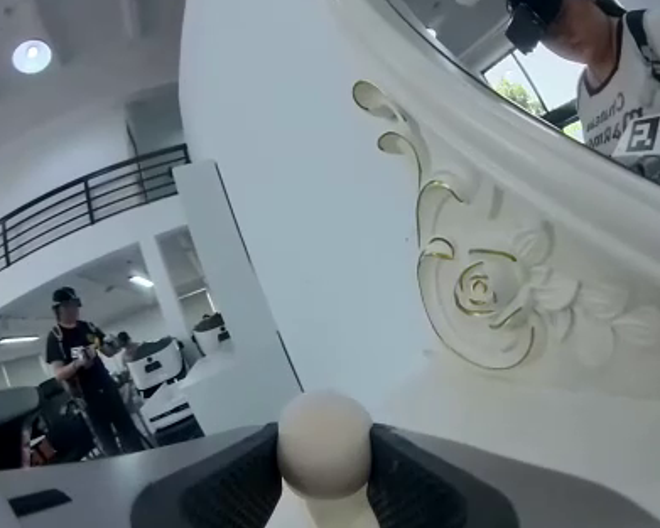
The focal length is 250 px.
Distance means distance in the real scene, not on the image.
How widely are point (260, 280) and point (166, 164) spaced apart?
3549 millimetres

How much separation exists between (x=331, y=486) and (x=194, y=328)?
283.7cm

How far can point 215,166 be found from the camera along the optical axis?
141.4 centimetres

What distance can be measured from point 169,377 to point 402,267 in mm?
2667

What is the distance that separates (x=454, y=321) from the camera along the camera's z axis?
0.759ft

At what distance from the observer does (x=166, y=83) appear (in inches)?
149.59

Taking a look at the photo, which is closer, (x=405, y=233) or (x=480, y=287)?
(x=480, y=287)

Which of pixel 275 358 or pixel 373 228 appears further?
pixel 275 358

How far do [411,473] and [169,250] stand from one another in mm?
4205

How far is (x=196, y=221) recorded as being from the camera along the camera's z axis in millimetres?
1319

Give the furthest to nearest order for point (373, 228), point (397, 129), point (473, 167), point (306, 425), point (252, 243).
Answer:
point (252, 243), point (373, 228), point (397, 129), point (473, 167), point (306, 425)

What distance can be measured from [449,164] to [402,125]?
61mm

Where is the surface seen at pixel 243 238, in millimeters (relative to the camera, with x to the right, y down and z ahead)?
(-478, -146, 1379)

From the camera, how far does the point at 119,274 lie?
130.90 inches

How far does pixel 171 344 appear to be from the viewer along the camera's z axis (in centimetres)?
224.6

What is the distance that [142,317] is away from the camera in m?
3.580

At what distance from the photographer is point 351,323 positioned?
0.526 meters

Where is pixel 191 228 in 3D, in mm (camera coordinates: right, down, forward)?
(-760, -208, 1304)

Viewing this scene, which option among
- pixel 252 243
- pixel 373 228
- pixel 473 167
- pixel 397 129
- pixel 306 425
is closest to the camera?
pixel 306 425

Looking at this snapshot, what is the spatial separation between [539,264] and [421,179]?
122mm

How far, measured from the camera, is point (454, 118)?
0.534ft

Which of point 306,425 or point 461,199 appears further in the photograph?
point 461,199

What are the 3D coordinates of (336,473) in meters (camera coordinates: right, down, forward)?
(0.003, 0.080, 0.078)
